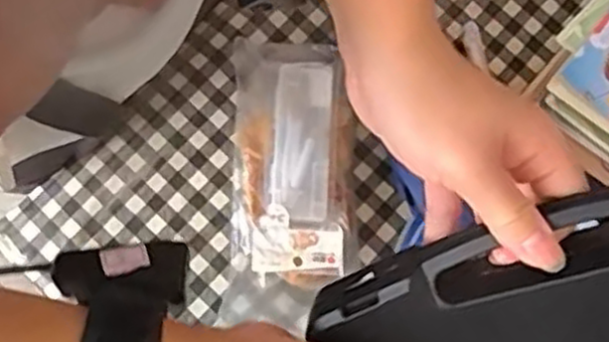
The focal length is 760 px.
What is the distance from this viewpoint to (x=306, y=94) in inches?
24.18

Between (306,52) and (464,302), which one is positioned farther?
(306,52)

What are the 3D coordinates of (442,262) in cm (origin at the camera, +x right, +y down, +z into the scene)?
(6.2, 4.1, 35.7)

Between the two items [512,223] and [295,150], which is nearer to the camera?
[512,223]

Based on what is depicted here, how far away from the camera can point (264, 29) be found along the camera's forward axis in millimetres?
656

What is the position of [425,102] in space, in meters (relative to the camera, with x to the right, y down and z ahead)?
(0.049, -0.028, 0.318)

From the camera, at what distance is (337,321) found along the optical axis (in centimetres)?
37.9

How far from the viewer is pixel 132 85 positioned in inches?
19.20

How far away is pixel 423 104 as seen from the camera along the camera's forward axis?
318 mm

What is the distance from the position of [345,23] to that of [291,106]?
283mm

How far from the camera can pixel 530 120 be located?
12.82 inches

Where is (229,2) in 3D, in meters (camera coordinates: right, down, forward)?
(-0.066, -0.150, 0.668)

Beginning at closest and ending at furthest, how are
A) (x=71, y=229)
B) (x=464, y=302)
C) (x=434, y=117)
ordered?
1. (x=434, y=117)
2. (x=464, y=302)
3. (x=71, y=229)

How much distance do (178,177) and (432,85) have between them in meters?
0.345

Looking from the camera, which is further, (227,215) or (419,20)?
(227,215)

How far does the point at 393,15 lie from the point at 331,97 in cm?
29.2

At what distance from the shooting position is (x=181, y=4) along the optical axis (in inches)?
17.88

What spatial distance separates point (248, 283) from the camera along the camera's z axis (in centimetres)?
61.4

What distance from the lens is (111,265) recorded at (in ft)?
1.258

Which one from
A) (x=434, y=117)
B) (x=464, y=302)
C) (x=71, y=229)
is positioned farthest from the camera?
(x=71, y=229)

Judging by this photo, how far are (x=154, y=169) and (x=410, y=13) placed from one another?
13.75 inches

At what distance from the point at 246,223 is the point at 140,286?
9.44 inches

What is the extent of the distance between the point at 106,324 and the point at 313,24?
0.388 m
